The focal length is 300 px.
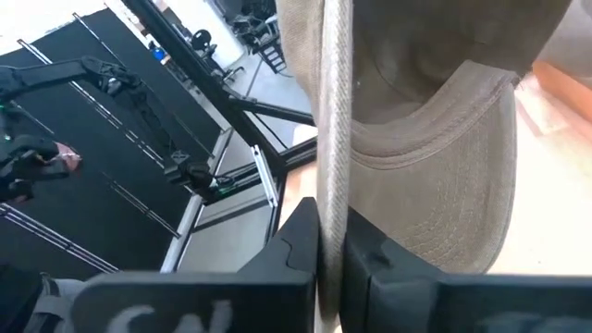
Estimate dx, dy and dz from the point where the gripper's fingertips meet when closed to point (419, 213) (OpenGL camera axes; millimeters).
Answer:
(57, -7, -54)

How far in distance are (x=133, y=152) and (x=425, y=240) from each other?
3.185 meters

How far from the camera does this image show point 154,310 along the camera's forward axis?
0.118 feet

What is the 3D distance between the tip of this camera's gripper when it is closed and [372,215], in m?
0.057

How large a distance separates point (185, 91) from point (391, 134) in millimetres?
4086

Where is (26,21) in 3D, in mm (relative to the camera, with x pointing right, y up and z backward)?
(-2151, 1153, -2391)

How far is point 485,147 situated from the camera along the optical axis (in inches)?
6.56

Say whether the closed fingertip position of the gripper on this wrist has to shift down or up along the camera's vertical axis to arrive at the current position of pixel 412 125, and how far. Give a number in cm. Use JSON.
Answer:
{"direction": "up", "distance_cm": 4.1}

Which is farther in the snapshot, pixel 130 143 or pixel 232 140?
pixel 232 140

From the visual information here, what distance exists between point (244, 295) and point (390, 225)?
0.137 m

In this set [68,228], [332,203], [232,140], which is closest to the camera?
[332,203]

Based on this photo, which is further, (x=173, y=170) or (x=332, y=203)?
(x=173, y=170)

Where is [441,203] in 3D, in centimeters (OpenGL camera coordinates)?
(8.1, -2.1, -16.5)

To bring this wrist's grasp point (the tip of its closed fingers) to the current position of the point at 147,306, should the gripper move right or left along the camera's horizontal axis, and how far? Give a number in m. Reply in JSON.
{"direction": "left", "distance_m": 0.028}

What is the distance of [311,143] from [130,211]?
2.465 metres

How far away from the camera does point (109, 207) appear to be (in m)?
2.528

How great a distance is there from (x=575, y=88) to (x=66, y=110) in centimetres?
308.1

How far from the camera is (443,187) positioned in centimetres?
16.5

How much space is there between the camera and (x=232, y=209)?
9.010 ft

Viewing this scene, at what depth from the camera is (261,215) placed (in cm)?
238.3

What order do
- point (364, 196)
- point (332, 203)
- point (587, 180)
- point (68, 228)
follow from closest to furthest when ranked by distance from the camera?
point (332, 203)
point (364, 196)
point (587, 180)
point (68, 228)

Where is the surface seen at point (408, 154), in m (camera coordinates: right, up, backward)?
(0.061, 0.006, -0.162)

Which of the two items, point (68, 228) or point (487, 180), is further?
point (68, 228)

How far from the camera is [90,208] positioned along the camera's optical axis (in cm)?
238.7

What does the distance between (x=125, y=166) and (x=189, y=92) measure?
4.900 feet

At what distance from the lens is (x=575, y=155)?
0.399 meters

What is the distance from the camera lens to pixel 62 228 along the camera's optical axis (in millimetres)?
2175
